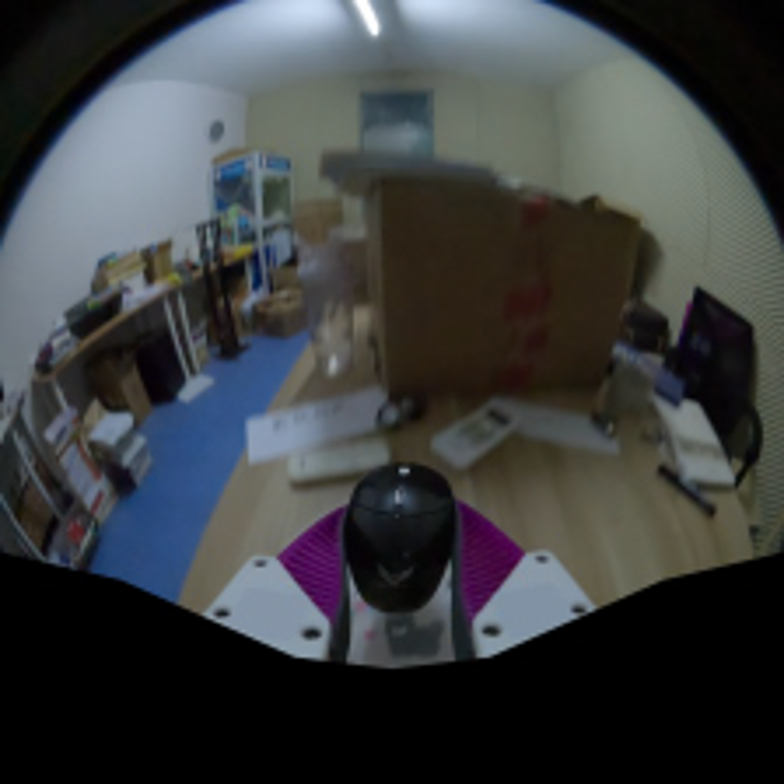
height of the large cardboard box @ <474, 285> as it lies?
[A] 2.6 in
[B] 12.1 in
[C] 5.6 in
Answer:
B
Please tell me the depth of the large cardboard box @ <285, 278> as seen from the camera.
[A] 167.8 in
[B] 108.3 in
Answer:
B
